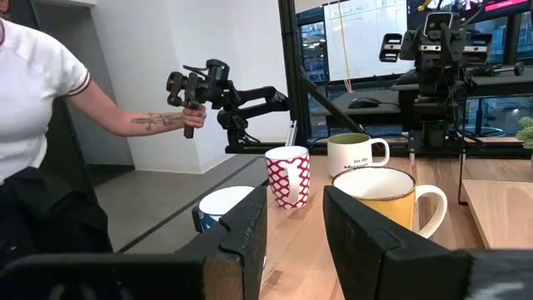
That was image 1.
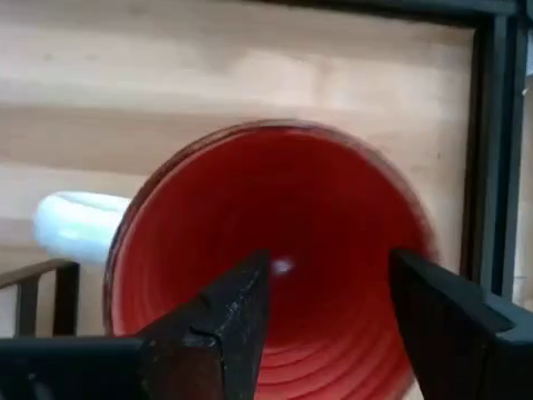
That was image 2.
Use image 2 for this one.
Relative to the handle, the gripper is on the right.
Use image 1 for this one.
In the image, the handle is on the right.
